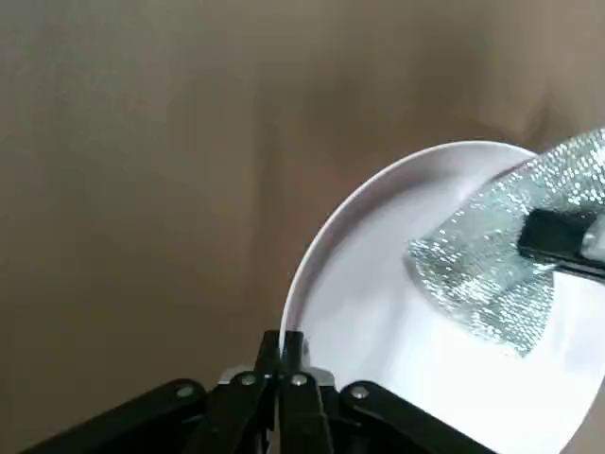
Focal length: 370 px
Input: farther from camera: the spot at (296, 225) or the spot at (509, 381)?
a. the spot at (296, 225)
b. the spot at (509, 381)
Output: b
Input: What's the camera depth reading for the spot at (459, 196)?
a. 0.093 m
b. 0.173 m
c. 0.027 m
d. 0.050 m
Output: b
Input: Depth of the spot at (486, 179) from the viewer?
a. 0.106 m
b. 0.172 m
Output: b
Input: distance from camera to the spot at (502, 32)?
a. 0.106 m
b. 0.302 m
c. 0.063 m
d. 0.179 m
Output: d
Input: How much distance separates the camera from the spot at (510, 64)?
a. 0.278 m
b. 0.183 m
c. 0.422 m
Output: b
